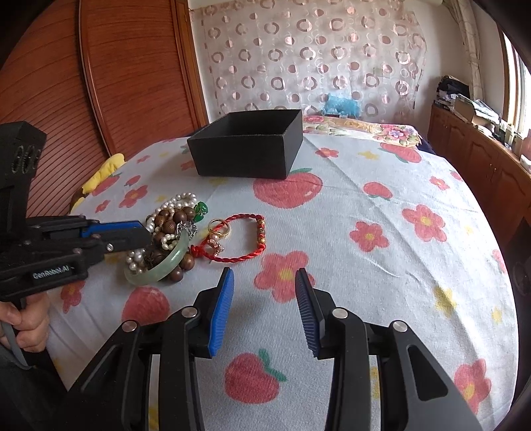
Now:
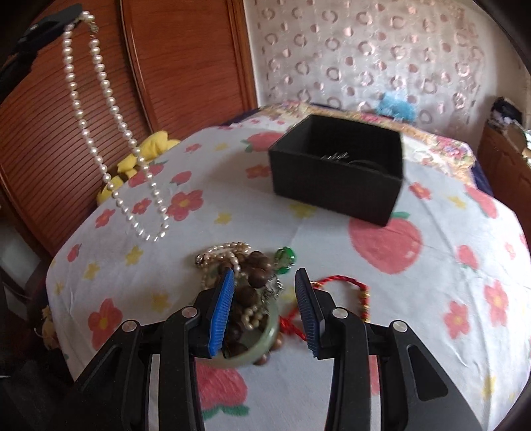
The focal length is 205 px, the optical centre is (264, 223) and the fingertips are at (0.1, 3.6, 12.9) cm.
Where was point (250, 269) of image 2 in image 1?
[174, 211]
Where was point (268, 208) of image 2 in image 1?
[193, 186]
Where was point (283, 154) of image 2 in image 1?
[197, 140]
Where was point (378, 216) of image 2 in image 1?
[276, 172]
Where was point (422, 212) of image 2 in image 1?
[327, 166]
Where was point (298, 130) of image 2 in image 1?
[217, 125]
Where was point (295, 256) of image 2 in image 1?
[207, 207]
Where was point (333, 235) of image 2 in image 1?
[240, 192]
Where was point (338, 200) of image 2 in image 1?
[241, 166]
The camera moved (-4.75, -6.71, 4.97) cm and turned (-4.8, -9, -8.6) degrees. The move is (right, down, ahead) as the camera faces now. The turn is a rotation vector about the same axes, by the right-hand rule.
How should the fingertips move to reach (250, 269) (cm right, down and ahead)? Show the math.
Same point in image 1: (174, 211)
Lens distortion: small
Corrected for the turn = (174, 211) rotated by (4.8, 9, 8.6) degrees = (213, 184)
Disparity in y = 184 - 269 = -85 px
Pixels from centre = 184 - 223 = -39 px
Depth = (focal length * move down - pixels from centre * move ahead) / disparity = (205 * (-6.71) - (-39) * 4.97) / (-85) = (-1375.55 - (-193.83)) / (-85) = -1181.72 / (-85) = 13.9 cm
Right of the camera = (x - centre x) * depth / focal length = (250 - 264) * 13.9 / 205 = -0.9 cm
Down from the camera = (y - centre y) * depth / focal length = (269 - 223) * 13.9 / 205 = 3.1 cm
Offset = (right, down, depth) - fingertips = (-0.9, 3.1, 13.9) - (0.1, 3.6, 12.9) = (-1.0, -0.5, 1.0) cm
Between the fingers? maybe
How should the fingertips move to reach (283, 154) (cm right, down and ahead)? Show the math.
Same point in image 1: (197, 140)
Lens distortion: too large to triangulate
Depth by eye: about 18.1 cm
Right of the camera: about 1.7 cm
Down from the camera: about -6.4 cm
Offset = (right, down, depth) - fingertips = (1.7, -6.4, 18.1) - (0.1, 3.6, 12.9) = (1.6, -10.0, 5.2) cm
Between the fingers? no
